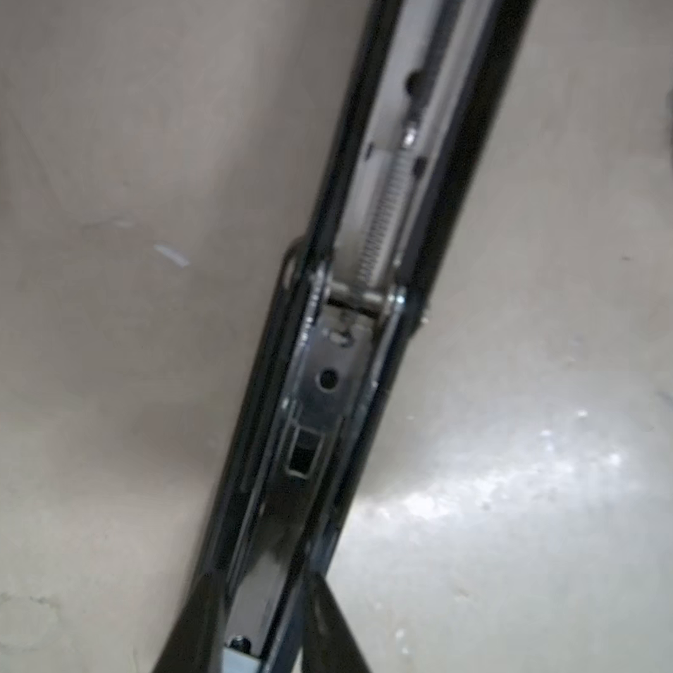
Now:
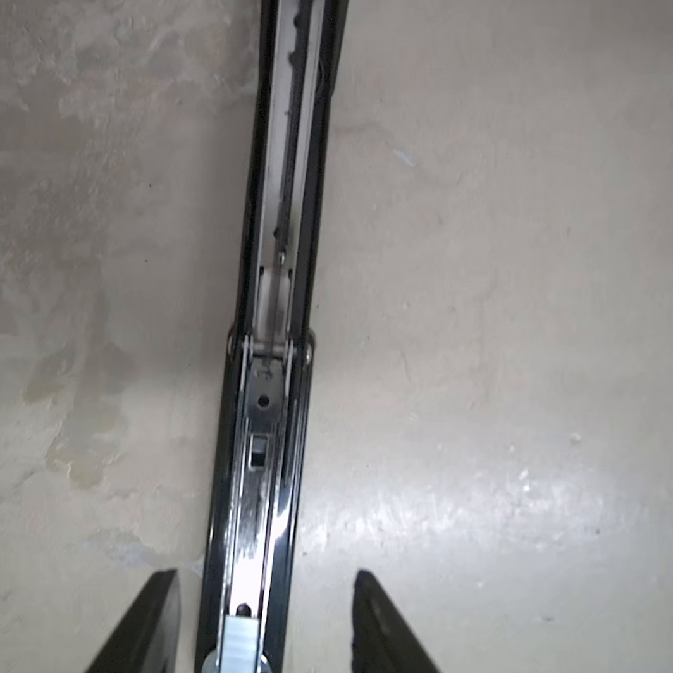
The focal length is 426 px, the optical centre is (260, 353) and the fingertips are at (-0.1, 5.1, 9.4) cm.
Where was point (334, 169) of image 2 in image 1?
[87, 280]
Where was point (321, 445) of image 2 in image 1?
[141, 596]
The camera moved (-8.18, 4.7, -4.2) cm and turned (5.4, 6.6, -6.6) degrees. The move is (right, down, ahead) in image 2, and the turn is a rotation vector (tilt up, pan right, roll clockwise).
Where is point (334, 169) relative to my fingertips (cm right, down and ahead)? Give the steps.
Match in image 1: (87, 280)
Lens distortion: small
Without the rotation = (87, 280) rotated by (-5.4, -6.6, 6.6) degrees = (38, 295)
Disparity in x = 38 − 334 = -296 px
Pixels from centre = 38 − 260 = -222 px
Depth = (focal length × move right − pixels from centre × move ahead) ÷ disparity = (426 × (-8.18) − (-222) × (-4.2)) ÷ (-296) = (-3484.68 − 932.4) ÷ (-296) = -4417.08 ÷ (-296) = 14.9 cm
Right of the camera ≈ 2.6 cm
Down from the camera ≈ -6.0 cm
Offset = (right, down, depth) − fingertips = (2.6, -6.0, 14.9) − (-0.1, 5.1, 9.4) = (2.7, -11.1, 5.5) cm
Between the fingers? no
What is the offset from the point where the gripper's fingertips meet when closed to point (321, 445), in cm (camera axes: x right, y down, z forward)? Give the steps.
Match in image 1: (141, 596)
Lens distortion: small
Without the rotation = (141, 596) rotated by (-5.4, -6.6, 6.6) degrees = (44, 645)
Disparity in x = 44 − 321 = -277 px
Pixels from centre = 44 − 260 = -216 px
Depth = (focal length × move right − pixels from centre × move ahead) ÷ disparity = (426 × (-8.18) − (-216) × (-4.2)) ÷ (-277) = (-3484.68 − 907.2) ÷ (-277) = -4391.88 ÷ (-277) = 15.9 cm
Right of the camera ≈ 2.2 cm
Down from the camera ≈ 3.2 cm
Offset = (right, down, depth) − fingertips = (2.2, 3.2, 15.9) − (-0.1, 5.1, 9.4) = (2.3, -1.9, 6.5) cm
Between the fingers? no
